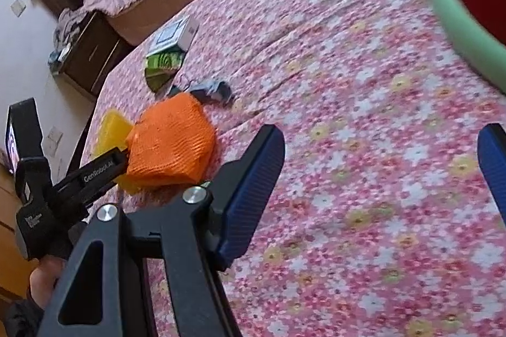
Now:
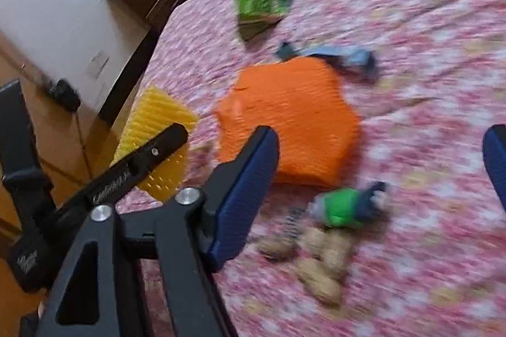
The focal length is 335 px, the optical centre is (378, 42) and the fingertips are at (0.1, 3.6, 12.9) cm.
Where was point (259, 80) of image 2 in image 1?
[152, 113]
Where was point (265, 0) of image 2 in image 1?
[166, 57]
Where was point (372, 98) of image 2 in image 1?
[228, 116]
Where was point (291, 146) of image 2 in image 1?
[169, 154]
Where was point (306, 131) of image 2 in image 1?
[178, 143]
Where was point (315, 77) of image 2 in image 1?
[186, 105]
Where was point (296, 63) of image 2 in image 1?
[176, 97]
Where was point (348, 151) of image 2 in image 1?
[208, 155]
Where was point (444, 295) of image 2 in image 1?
[272, 254]
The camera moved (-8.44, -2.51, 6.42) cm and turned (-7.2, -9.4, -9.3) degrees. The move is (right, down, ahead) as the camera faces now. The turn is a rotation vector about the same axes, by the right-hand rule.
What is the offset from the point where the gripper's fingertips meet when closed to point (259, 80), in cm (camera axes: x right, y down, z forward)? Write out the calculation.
Same point in image 1: (152, 113)
Lens distortion: too large to triangulate
Depth by eye ~ 21.3 cm
Right of the camera ~ -8.0 cm
Down from the camera ~ 2.6 cm
Offset = (right, down, depth) - fingertips = (-8.0, 2.6, 21.3) - (0.1, 3.6, 12.9) = (-8.1, -1.0, 8.4) cm
Would closing now pinch that exact spot? no
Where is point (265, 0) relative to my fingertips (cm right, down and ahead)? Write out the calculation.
Same point in image 1: (166, 57)
Lens distortion: too large to triangulate
Depth by eye ~ 33.7 cm
Right of the camera ~ -11.9 cm
Down from the camera ~ -4.4 cm
Offset = (right, down, depth) - fingertips = (-11.9, -4.4, 33.7) - (0.1, 3.6, 12.9) = (-12.0, -8.0, 20.8) cm
Would closing now pinch that exact spot? no
